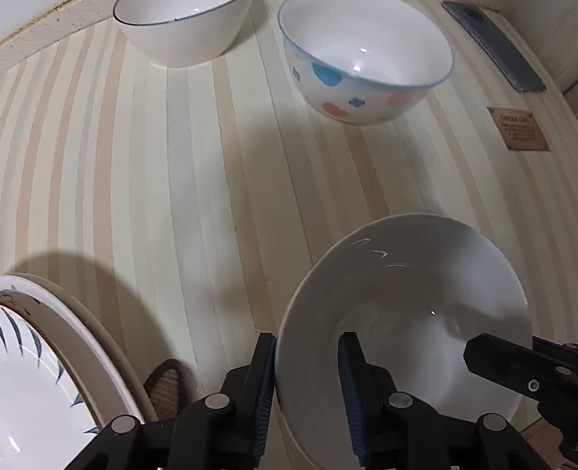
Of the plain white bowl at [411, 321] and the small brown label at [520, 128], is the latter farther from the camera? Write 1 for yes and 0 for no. 1
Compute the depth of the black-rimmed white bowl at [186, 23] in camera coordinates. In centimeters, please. 17.0
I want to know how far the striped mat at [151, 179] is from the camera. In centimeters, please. 19.4
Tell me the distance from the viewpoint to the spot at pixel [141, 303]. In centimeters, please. 17.3
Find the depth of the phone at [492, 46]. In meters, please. 0.268
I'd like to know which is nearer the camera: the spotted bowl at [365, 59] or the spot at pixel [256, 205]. spot at pixel [256, 205]
